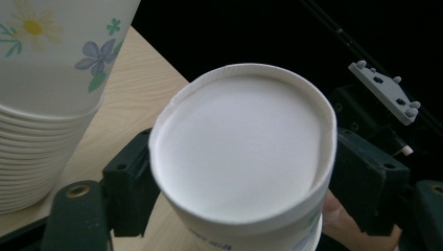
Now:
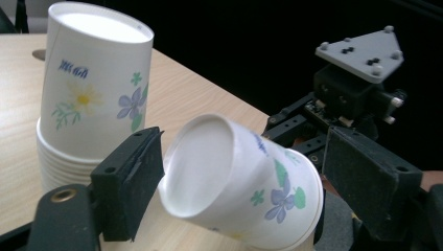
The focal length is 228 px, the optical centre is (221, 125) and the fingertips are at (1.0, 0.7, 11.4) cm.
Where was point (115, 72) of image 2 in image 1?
[89, 7]
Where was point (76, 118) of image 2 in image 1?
[15, 50]
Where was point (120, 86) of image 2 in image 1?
[91, 28]
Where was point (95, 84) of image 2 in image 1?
[57, 13]
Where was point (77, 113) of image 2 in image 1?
[19, 43]
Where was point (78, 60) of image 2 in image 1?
out of view
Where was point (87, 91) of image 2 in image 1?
[42, 18]
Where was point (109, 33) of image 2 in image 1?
out of view
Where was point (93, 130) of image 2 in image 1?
[37, 73]
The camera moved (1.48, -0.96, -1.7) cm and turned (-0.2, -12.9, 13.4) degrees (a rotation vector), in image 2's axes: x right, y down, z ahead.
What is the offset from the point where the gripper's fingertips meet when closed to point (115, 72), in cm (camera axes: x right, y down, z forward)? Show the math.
Match in image 1: (89, 7)
Lens distortion: small
With the camera's turn undone = (89, 7) rotated by (0.2, 12.9, -13.4) degrees = (130, 43)
Shift in y = 43 - 72 = -29 px
Pixels from centre = 43 - 125 = -82 px
Depth = (focal length · move down - pixels from centre · move ahead) / shift = (228 · (-0.96) - (-82) · (-1.7)) / (-29) = (-218.88 - 139.4) / (-29) = -358.28 / (-29) = 12.4 cm
Right of the camera = (x - centre x) · depth / focal length = (115 - 221) · 12.4 / 228 = -5.8 cm
Down from the camera = (y - centre y) · depth / focal length = (72 - 125) · 12.4 / 228 = -2.9 cm
From the fingertips = (right, down, depth) - fingertips = (-5.8, -2.9, 12.4) - (1.0, 0.7, 11.4) = (-6.8, -3.6, 1.0) cm
If I closed now, would that point be between the fingertips? no
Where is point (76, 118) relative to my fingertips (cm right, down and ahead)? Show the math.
Match in image 1: (15, 50)
Lens distortion: small
With the camera's turn undone = (15, 50) rotated by (0.2, 12.9, -13.4) degrees = (84, 98)
Shift in y = 98 - 118 = -20 px
Pixels from centre = 98 - 125 = -27 px
Depth = (focal length · move down - pixels from centre · move ahead) / shift = (228 · (-0.96) - (-27) · (-1.7)) / (-20) = (-218.88 - 45.9) / (-20) = -264.78 / (-20) = 13.2 cm
Right of the camera = (x - centre x) · depth / focal length = (76 - 221) · 13.2 / 228 = -8.4 cm
Down from the camera = (y - centre y) · depth / focal length = (118 - 125) · 13.2 / 228 = -0.4 cm
From the fingertips = (right, down, depth) - fingertips = (-8.4, -0.4, 13.2) - (1.0, 0.7, 11.4) = (-9.4, -1.1, 1.8) cm
If I closed now, would that point be between the fingertips? no
